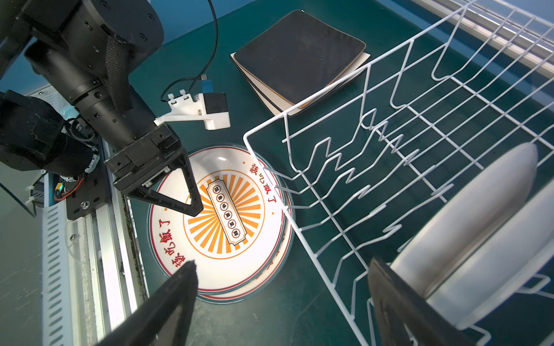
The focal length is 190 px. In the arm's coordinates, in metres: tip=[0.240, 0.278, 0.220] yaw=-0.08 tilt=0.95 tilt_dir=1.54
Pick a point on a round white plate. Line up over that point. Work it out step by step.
Round white plate: at (231, 245)
Spot straight below the gripper: (287, 266)
Error right in the picture ≈ -0.080 m
Error up in the picture ≈ 0.026 m
Picture right, in the arm's axes = (cos(yaw), sin(yaw)) = (cos(-0.08), sin(-0.08)) = (0.997, -0.080)
Picture up, in the arm's axes = (-sin(yaw), cos(yaw)) = (0.080, 0.997)
Move = error right × picture right + error up × picture up = -0.080 × (0.997, -0.080) + 0.026 × (0.080, 0.997) = (-0.078, 0.032) m
New position = tip + move = (0.240, 0.278) + (-0.078, 0.032) = (0.162, 0.310) m
Length of the move = √((-0.078)² + 0.032²) = 0.084 m
Lined up before moving (within 0.02 m)? 0.084 ≥ 0.02, so no
